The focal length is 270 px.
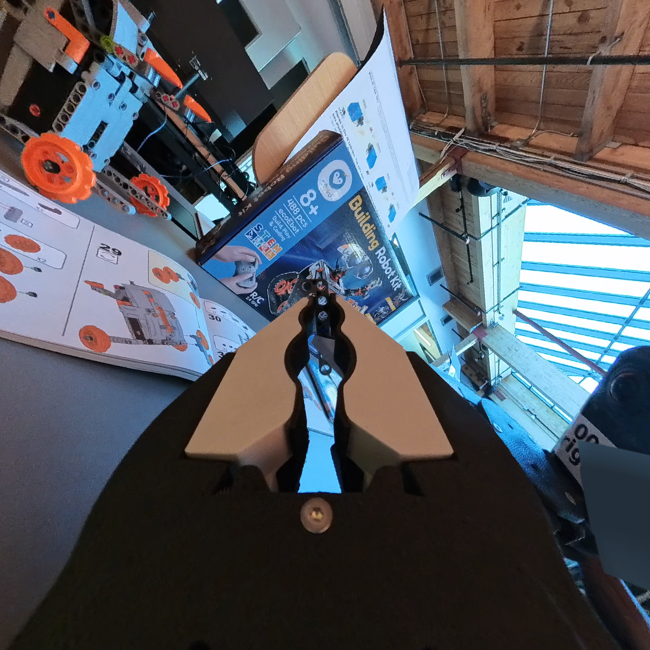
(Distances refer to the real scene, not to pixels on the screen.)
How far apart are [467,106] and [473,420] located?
4123mm

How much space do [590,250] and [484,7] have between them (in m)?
3.781

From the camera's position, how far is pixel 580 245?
441.8 centimetres

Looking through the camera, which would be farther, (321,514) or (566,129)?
(566,129)

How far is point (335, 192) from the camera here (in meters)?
0.341

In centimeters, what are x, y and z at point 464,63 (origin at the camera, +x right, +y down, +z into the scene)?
(126.1, -236.4, 246.9)

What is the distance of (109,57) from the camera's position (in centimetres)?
18.9

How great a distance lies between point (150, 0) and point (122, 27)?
57.49 inches

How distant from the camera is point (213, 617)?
0.039m

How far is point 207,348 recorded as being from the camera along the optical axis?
0.636 feet

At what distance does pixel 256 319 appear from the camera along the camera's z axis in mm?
384

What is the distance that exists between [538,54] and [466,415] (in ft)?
12.502

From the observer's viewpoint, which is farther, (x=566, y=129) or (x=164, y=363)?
(x=566, y=129)

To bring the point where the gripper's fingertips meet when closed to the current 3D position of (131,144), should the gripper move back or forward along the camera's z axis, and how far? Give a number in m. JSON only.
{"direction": "forward", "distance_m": 1.275}

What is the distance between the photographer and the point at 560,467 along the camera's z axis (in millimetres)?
162

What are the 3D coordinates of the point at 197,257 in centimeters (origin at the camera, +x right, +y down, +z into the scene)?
(-15.6, -8.3, 33.4)

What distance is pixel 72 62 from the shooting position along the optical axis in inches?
7.13

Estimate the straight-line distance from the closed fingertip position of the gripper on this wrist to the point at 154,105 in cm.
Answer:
159.4

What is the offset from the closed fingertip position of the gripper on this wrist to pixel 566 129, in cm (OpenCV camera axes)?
(230.5, -185.7, 245.3)

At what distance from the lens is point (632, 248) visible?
385.3 centimetres

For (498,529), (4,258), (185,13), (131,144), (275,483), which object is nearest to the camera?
(498,529)

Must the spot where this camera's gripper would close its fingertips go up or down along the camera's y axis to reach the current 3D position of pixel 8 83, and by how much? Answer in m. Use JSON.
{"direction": "up", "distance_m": 0.151}

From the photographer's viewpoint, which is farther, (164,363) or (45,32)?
(45,32)

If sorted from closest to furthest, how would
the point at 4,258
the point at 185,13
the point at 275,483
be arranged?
the point at 4,258, the point at 275,483, the point at 185,13

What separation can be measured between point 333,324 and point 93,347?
0.113 meters

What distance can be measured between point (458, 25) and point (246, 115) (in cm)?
259.7

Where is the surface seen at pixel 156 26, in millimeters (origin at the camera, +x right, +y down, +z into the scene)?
(-674, -1196, 1091)
